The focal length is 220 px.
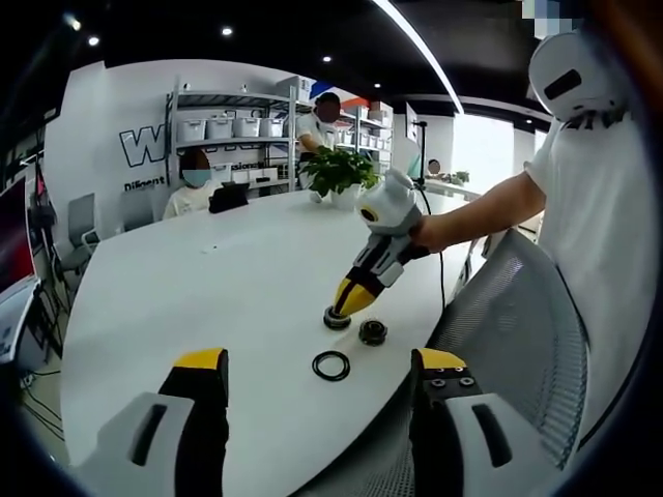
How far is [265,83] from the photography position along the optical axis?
2.473 m

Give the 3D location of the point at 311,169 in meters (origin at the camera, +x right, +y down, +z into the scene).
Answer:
(-0.076, -0.382, 0.962)

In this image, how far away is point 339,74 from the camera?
317.9 centimetres

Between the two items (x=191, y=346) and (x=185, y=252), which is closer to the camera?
(x=191, y=346)

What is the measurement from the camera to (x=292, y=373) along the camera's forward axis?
248mm

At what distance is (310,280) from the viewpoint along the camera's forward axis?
459 mm

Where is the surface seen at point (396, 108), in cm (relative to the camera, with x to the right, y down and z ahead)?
(188.1, -394.3, 485.2)

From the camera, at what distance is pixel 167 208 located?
1.134 meters

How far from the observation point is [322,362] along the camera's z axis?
0.876ft

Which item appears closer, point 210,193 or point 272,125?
point 210,193

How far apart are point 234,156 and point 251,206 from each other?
2025 millimetres

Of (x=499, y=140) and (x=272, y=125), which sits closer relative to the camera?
(x=272, y=125)

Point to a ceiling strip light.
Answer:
(424,50)

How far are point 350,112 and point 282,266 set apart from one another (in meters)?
3.987

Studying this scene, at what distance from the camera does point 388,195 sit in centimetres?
25.9

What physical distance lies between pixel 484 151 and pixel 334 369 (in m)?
5.856

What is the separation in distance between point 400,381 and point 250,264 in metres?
0.418

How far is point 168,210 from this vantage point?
3.724ft
